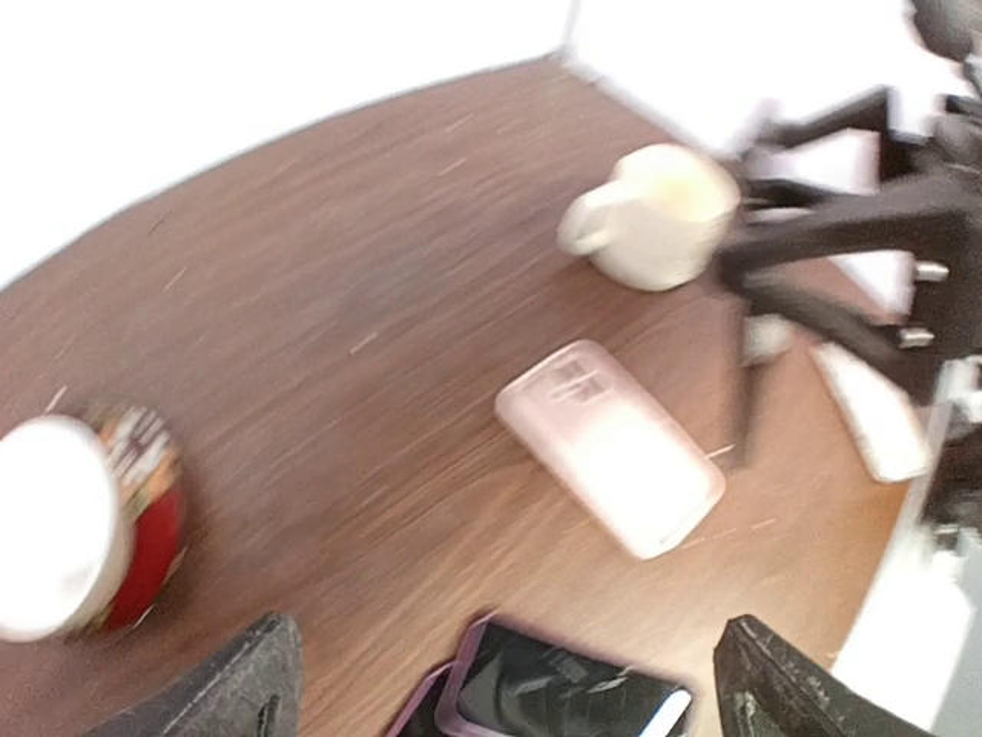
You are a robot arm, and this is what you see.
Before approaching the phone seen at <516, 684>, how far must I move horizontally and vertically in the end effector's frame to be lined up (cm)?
right 0.4, down 16.4
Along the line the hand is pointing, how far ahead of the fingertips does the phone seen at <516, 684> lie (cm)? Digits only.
9.7
